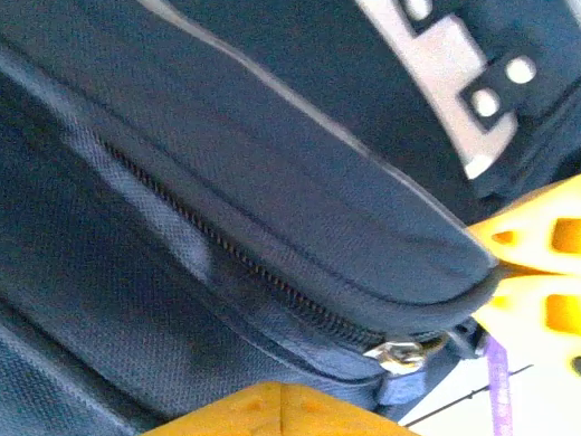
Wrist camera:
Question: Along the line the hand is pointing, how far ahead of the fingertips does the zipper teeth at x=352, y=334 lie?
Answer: 0.018 m.

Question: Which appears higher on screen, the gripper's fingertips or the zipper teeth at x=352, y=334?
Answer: The zipper teeth at x=352, y=334.

